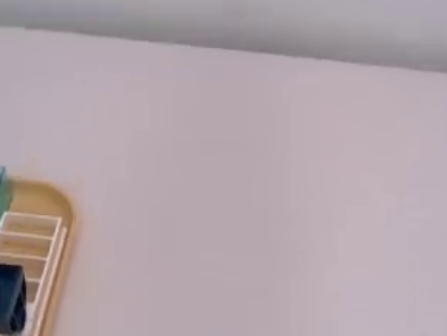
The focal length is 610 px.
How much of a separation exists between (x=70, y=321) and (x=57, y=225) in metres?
0.062

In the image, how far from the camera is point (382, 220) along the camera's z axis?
433mm

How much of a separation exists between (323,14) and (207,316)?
31.5cm

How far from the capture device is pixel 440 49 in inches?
22.73

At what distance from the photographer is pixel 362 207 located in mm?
441

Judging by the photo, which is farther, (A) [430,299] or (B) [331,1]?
(B) [331,1]

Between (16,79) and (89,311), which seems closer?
(89,311)

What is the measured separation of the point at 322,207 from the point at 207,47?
22.6 centimetres

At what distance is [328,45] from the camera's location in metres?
0.580

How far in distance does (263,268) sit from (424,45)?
0.303 m

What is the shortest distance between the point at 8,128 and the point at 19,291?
18.9 cm

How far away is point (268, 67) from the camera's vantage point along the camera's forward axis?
547mm

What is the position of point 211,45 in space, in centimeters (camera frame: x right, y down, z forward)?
(-1.2, -11.7, 58.6)

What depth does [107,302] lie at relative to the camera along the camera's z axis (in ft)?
1.199

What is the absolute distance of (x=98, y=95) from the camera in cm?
49.9

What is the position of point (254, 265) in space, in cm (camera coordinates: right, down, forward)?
(2.0, 6.4, 39.6)

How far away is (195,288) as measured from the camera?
0.379 meters

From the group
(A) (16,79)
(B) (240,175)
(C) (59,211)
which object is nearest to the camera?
(C) (59,211)

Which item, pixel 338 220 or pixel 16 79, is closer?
pixel 338 220

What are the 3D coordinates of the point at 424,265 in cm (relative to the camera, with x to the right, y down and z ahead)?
(13.6, 6.6, 41.0)

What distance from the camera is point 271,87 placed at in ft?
1.729

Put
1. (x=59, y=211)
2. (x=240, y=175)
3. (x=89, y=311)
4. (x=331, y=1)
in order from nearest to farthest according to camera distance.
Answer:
(x=89, y=311) < (x=59, y=211) < (x=240, y=175) < (x=331, y=1)

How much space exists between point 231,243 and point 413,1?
292mm
